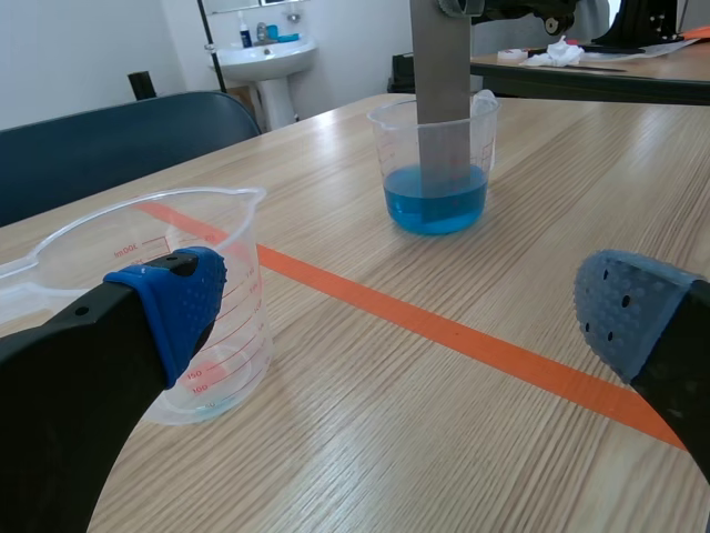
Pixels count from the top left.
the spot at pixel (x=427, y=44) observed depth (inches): 11.2
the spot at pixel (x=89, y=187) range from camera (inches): 21.6
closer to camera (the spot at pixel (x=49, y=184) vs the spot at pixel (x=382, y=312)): spot at pixel (x=382, y=312)
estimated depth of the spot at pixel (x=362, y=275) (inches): 11.6
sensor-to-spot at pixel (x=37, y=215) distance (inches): 18.4
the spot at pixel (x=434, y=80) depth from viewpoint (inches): 11.7
